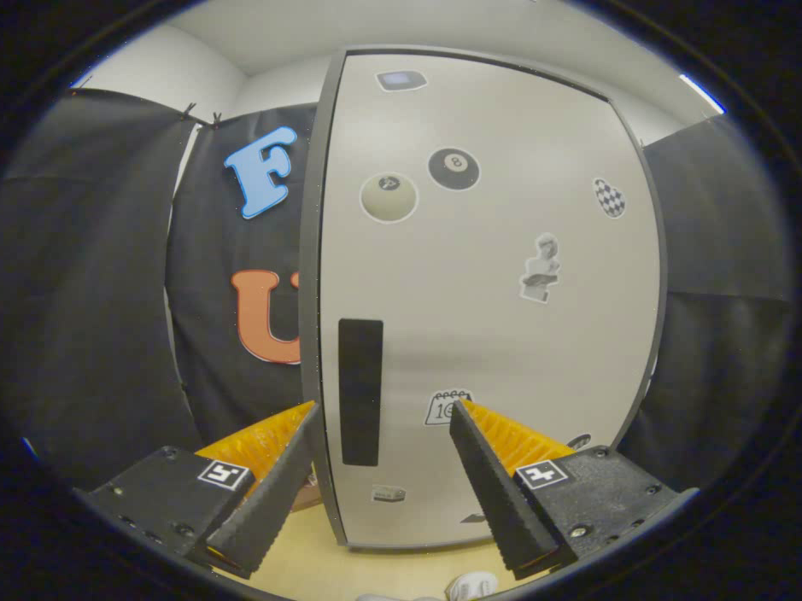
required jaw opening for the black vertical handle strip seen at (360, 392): 3 cm.
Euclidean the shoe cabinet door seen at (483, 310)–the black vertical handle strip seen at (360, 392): 12 cm.
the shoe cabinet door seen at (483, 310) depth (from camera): 21 cm.
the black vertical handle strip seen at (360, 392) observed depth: 21 cm.
